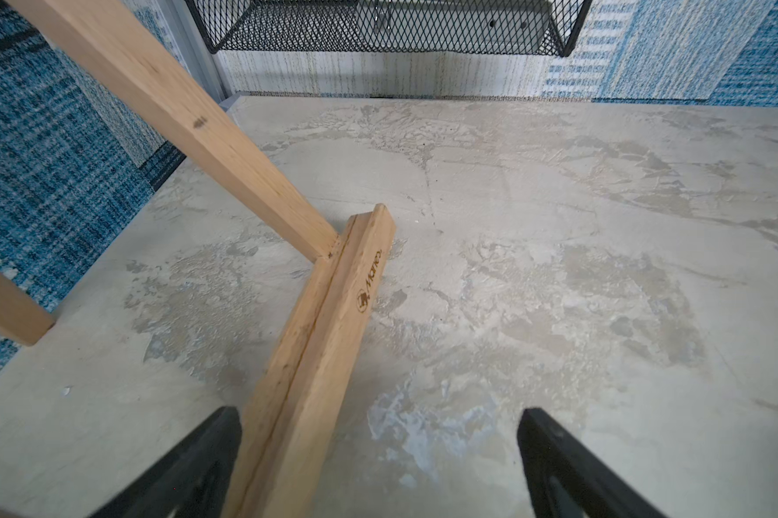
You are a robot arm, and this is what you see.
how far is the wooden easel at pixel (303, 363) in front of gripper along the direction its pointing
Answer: 2.7cm
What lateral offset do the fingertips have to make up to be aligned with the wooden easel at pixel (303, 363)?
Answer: left by 3.3cm
